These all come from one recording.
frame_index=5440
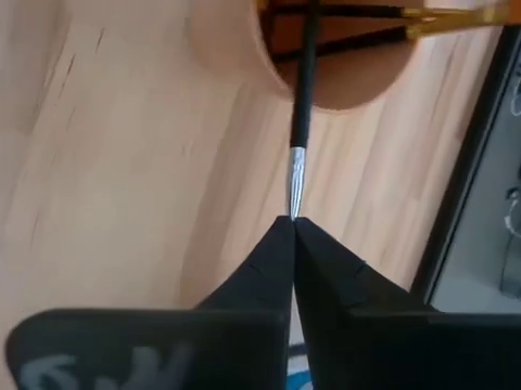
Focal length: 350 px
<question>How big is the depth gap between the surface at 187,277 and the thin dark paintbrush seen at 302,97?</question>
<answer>The surface at 187,277 sits 14.4 centimeters further back.</answer>
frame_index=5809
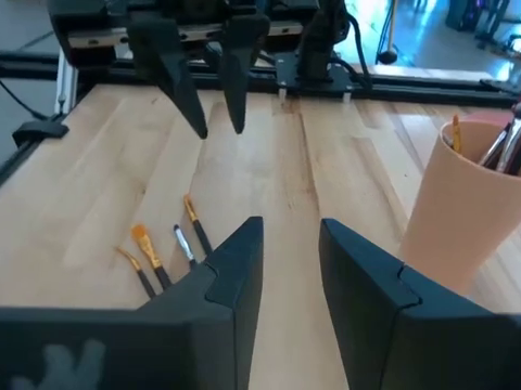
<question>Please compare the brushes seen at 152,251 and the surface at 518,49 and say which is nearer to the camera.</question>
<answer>Looks like the brushes seen at 152,251.</answer>
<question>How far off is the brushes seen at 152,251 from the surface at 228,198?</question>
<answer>Somewhere around 10.1 centimeters.</answer>
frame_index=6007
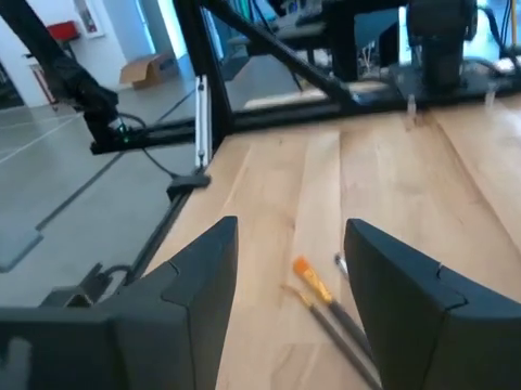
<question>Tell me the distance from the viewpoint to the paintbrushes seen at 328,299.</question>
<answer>Close to 27.2 centimeters.</answer>
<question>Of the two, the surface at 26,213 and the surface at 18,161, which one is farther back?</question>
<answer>Farther: the surface at 18,161</answer>
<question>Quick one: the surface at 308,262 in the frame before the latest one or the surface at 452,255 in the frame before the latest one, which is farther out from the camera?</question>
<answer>The surface at 308,262 in the frame before the latest one is further away.</answer>
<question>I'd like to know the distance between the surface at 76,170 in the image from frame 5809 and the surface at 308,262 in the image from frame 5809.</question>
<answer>Approximately 27.9 centimeters.</answer>
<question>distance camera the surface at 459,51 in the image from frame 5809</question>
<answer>The depth is 360.2 centimeters.</answer>
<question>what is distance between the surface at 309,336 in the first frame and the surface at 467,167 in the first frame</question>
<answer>I'd say 37.6 centimeters.</answer>
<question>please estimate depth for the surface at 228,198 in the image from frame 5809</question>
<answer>Its depth is about 37.4 centimeters.</answer>
